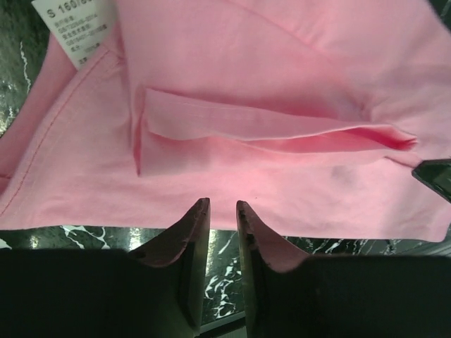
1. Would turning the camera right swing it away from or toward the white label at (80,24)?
Away from.
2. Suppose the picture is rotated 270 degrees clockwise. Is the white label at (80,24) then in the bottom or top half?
Bottom.
